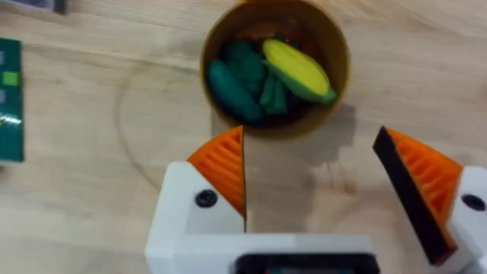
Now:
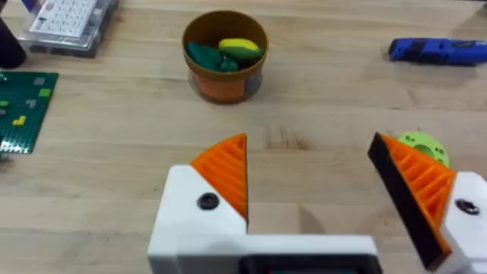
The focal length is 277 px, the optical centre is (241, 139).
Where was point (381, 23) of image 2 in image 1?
out of view
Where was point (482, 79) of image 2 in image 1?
out of view
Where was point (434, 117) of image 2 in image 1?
out of view
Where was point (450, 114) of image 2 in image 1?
out of view
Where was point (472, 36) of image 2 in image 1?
out of view
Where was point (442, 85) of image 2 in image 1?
out of view
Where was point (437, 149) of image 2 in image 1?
out of view
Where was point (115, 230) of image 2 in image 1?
out of view
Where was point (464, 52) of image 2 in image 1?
out of view
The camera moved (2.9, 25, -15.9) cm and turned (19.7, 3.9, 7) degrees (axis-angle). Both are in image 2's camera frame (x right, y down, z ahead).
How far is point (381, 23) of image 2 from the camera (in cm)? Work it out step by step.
Same point in image 1: out of view, so can't triangulate
Depth ≈ 59.1 cm
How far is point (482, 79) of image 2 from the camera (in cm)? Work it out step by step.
Same point in image 1: out of view, so can't triangulate
Depth ≈ 55.9 cm
